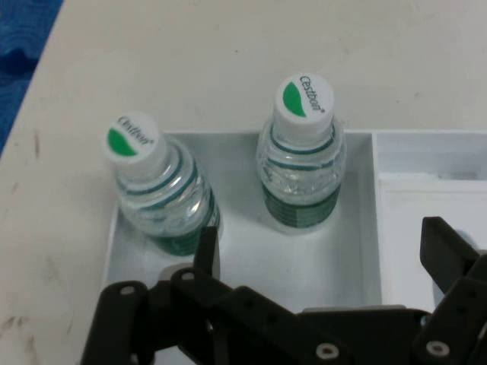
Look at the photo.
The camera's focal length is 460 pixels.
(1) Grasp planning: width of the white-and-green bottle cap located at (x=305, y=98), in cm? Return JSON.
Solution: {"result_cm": 3.1}
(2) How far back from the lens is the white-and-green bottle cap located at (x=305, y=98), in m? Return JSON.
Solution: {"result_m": 0.243}
